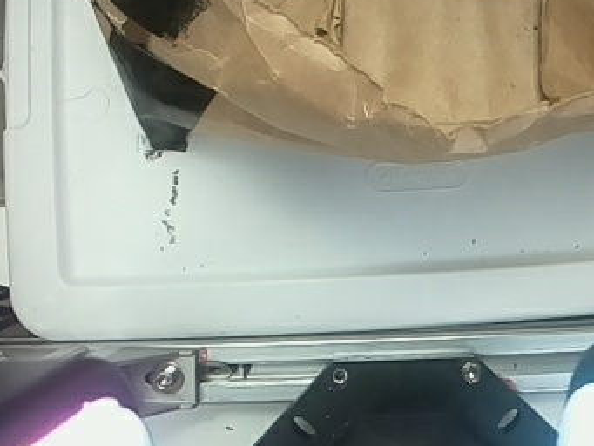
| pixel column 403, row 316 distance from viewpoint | 27.7 centimeters |
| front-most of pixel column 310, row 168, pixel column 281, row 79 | Pixel column 281, row 79 |
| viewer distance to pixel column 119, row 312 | 29.1 centimeters |
